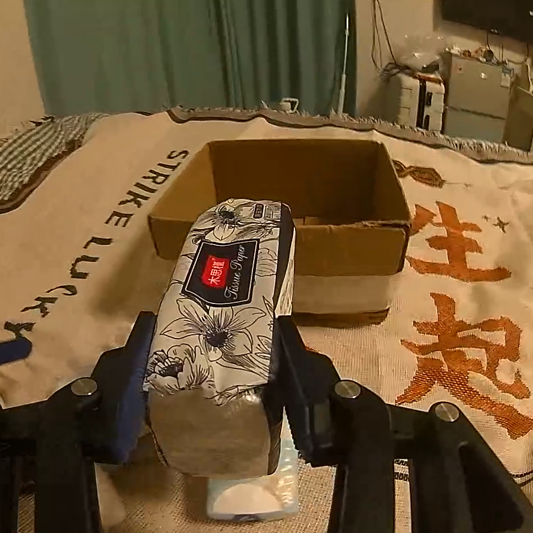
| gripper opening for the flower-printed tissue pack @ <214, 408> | 36 millimeters |
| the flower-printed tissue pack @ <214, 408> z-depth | 87 millimeters |
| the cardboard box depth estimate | 409 millimeters |
